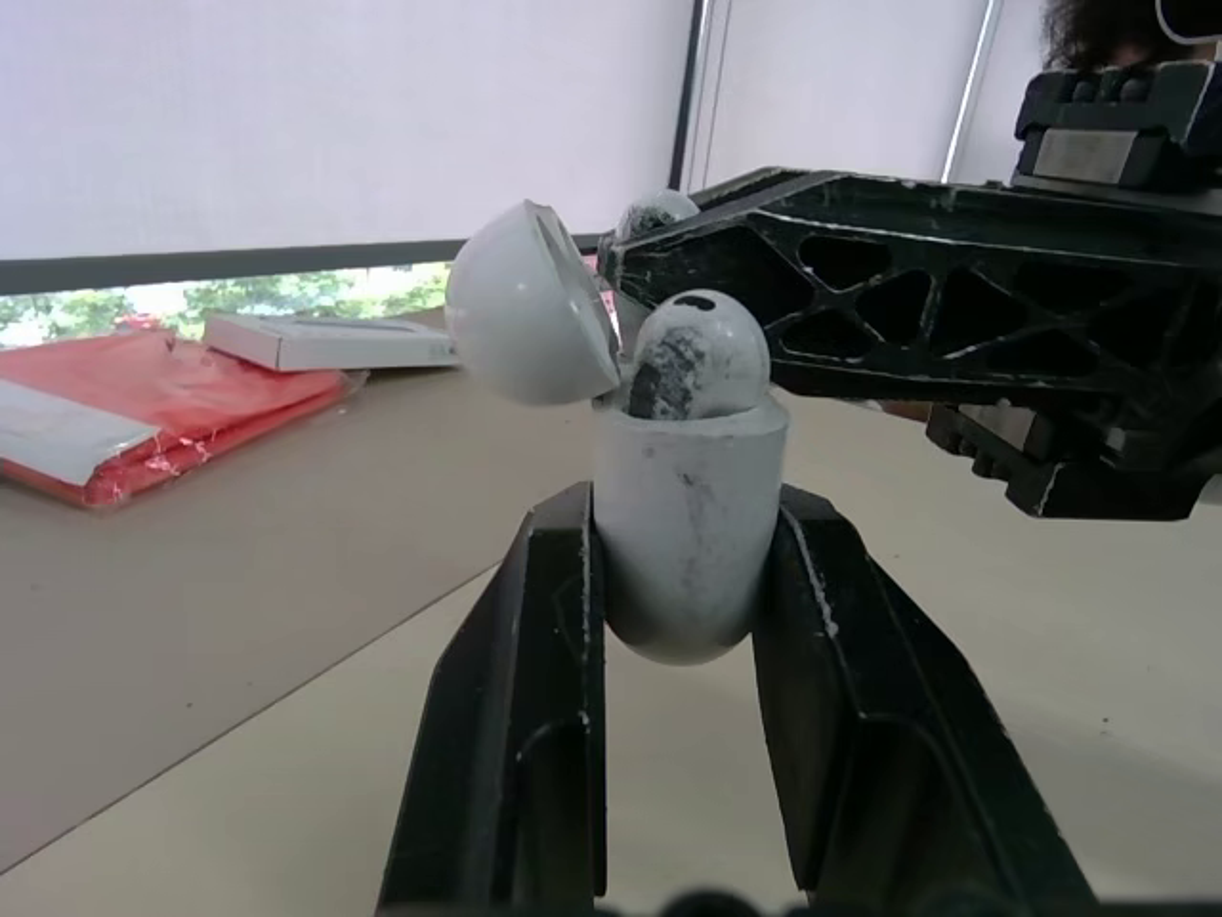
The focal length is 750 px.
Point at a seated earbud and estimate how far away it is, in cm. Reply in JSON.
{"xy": [699, 354], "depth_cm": 7.1}
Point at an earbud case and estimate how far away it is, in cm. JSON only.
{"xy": [688, 547], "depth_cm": 7.4}
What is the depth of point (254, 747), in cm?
21.2
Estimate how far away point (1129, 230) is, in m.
0.091
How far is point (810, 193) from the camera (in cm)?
8.5
